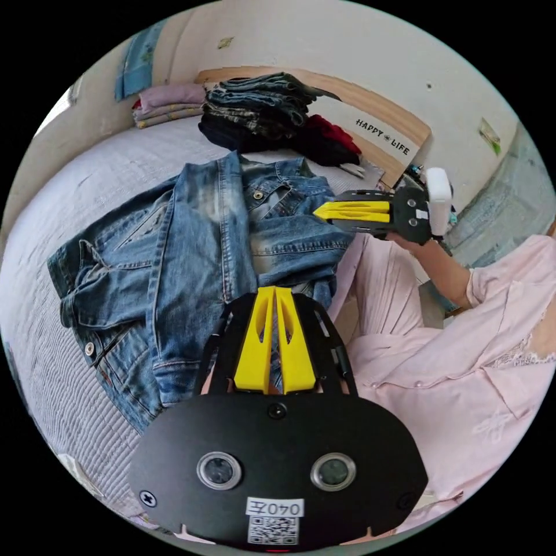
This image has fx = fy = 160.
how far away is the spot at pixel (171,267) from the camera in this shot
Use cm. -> About 20.1 centimetres.
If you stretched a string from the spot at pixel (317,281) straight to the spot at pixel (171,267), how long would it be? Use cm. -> The distance is about 23.3 centimetres.
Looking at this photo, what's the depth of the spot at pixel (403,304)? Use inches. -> It's roughly 13.4 inches from the lens.
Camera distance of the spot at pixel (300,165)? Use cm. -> Maybe 45.0 centimetres.
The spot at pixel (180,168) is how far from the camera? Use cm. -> Somewhere near 39.4 centimetres.
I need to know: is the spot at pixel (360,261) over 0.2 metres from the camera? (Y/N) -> Y
